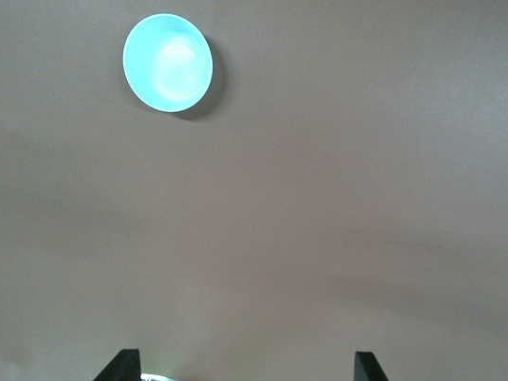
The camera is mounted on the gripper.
### What's the minimum gripper opening that fits around the blue bowl located at (167,63)? Reply in plain English.
About 4.9 inches, judging by the image.

